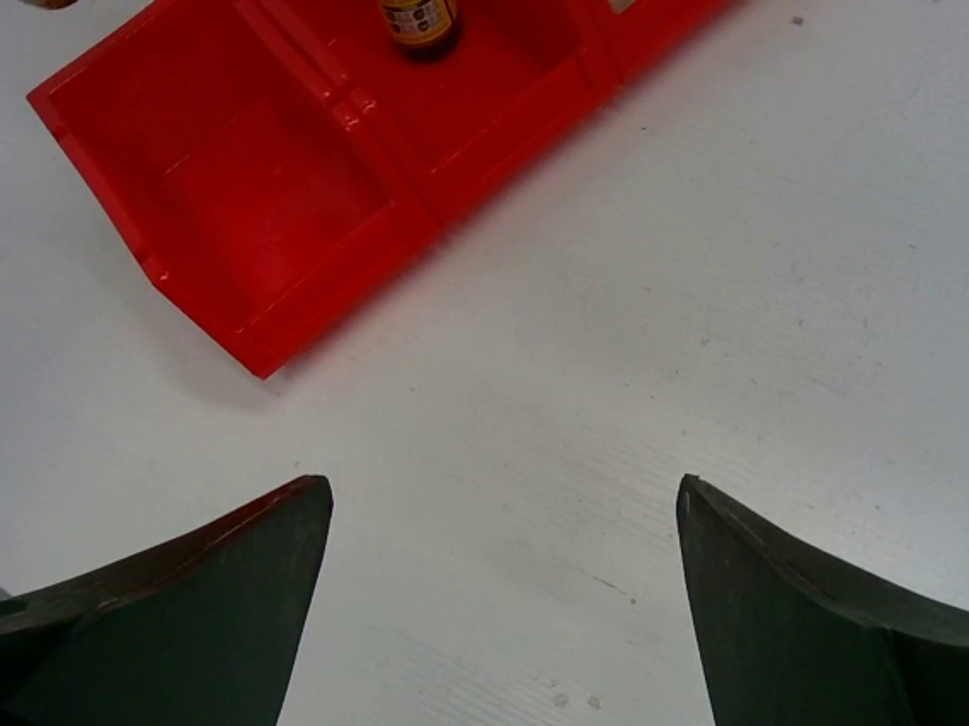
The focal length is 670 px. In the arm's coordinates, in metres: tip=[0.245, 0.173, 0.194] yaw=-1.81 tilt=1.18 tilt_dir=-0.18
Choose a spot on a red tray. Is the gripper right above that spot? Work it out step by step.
Red tray: at (269, 157)
Spot straight below the gripper: (574, 560)
Gap right in the picture ~ -0.179 m
Gap up in the picture ~ 0.235 m
Picture right, in the arm's axes = (cos(yaw), sin(yaw)) = (cos(-1.81), sin(-1.81)) = (-0.237, -0.972)
Picture up, in the arm's axes = (-sin(yaw), cos(yaw)) = (0.972, -0.237)
Move = gap right * picture right + gap up * picture up = -0.179 * (-0.237, -0.972) + 0.235 * (0.972, -0.237) = (0.271, 0.118) m
Target = tip + move = (0.245, 0.173) + (0.271, 0.118) = (0.516, 0.291) m
Length of the move = sqrt(0.271**2 + 0.118**2) = 0.296 m
Lined up (within 0.02 m)? 0.296 >= 0.02, so no
